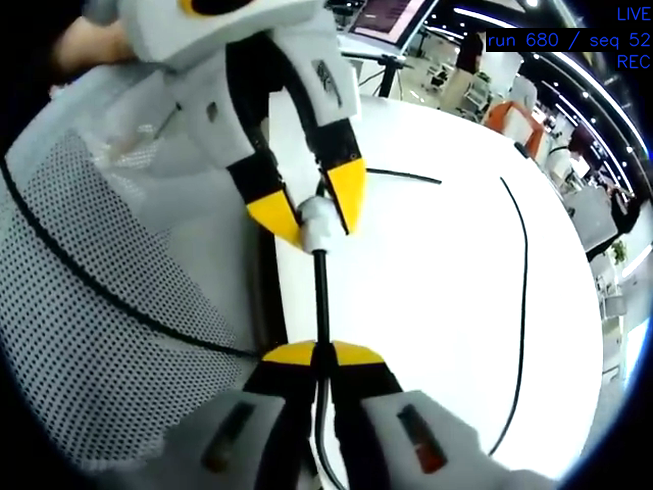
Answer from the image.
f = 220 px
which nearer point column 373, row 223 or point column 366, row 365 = point column 366, row 365
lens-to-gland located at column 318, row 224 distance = 11.2 cm
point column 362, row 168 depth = 10.6 cm
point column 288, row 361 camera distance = 8.3 cm
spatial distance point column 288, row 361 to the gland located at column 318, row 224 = 7.0 cm
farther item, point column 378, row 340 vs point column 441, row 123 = point column 441, row 123
